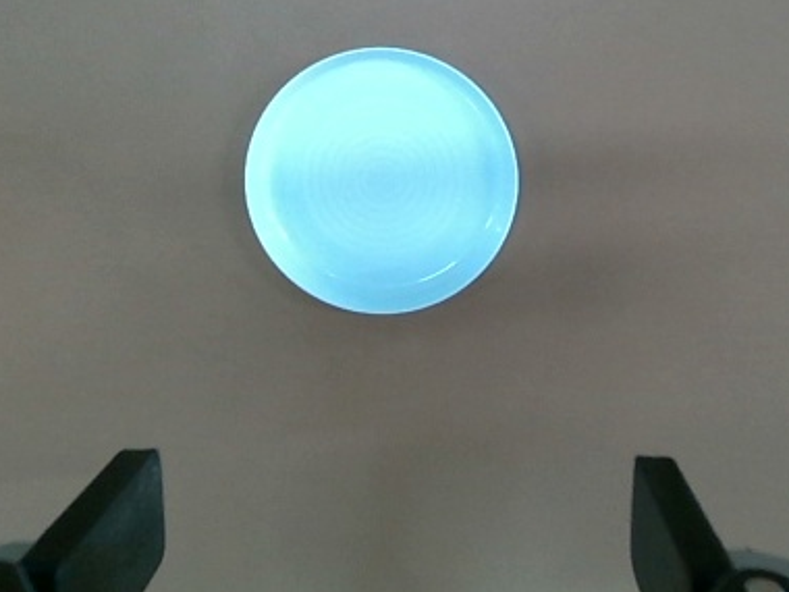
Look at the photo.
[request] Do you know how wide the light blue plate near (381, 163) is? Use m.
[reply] 0.184
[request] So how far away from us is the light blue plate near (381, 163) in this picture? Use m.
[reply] 0.555
